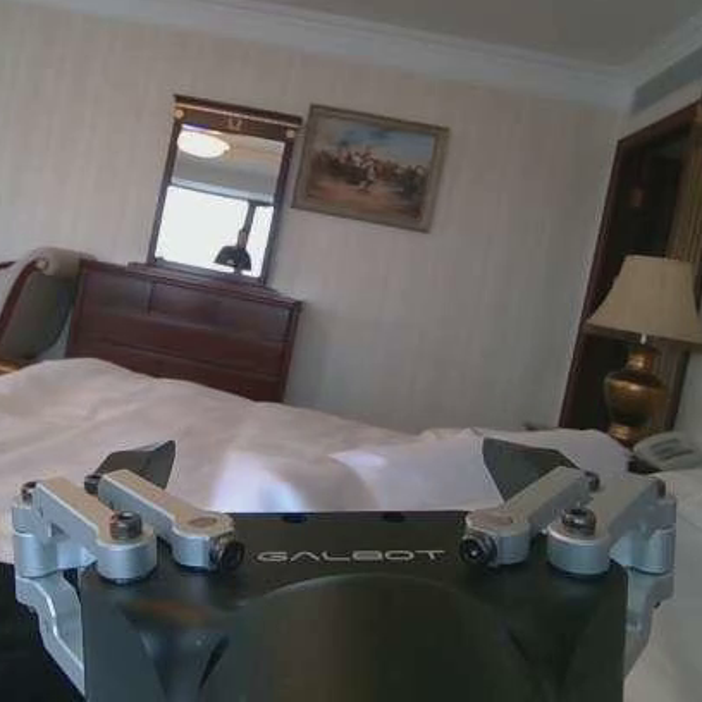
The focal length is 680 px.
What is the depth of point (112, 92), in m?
3.766
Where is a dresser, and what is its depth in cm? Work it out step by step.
Position in the image: (215, 332)
Endpoints: (76, 300), (292, 351)
Size in pixels = √((292 − 76)² + (351 − 300)²) = 222 px
True size ≈ 109.9 cm
Depth = focal length × true size / size in pixels = 680 × 109.9 / 222 = 336.6 cm
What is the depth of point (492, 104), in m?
3.689
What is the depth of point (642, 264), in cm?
245.1
